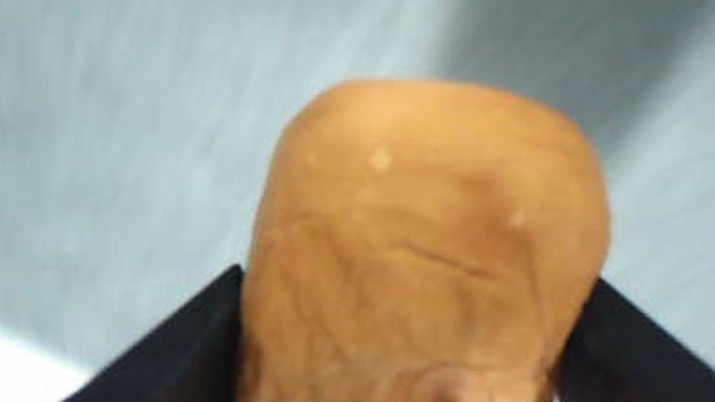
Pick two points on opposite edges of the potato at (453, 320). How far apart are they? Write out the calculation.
Actual size ≈ 4.2 cm
Endpoints: (244, 295), (568, 334)
Apparent size = sqrt((568 - 244)^2 + (334 - 295)^2) = 326 px
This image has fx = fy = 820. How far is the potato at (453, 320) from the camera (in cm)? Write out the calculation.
Distance = focal length * actual size / apparent size = 820 * 4.2 / 326 = 10.6 cm
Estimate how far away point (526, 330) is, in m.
0.099
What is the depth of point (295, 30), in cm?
20.9
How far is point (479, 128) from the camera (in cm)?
10.4
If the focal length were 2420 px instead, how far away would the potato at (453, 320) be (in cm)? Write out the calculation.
Distance = focal length * actual size / apparent size = 2420 * 4.2 / 326 = 31.2 cm
